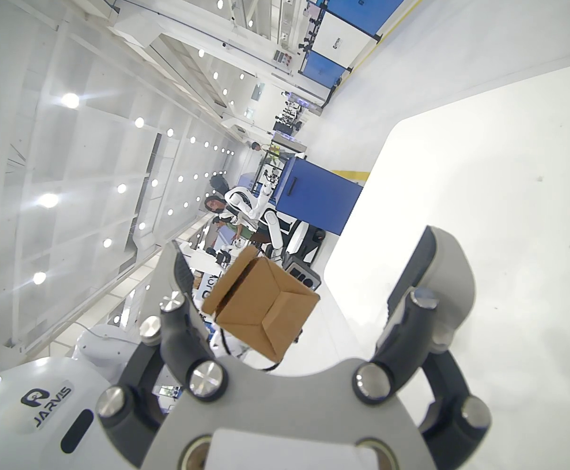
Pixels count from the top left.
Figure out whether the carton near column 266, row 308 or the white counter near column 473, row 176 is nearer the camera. Closer: the carton
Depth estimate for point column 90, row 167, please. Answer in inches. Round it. 159 in or so.
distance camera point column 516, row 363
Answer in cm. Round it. About 24 cm.
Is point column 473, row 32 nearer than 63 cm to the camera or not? nope
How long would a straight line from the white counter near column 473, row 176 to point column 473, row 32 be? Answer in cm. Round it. About 218 cm.
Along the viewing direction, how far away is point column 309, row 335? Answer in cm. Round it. Point column 309, row 335 sits about 237 cm away.
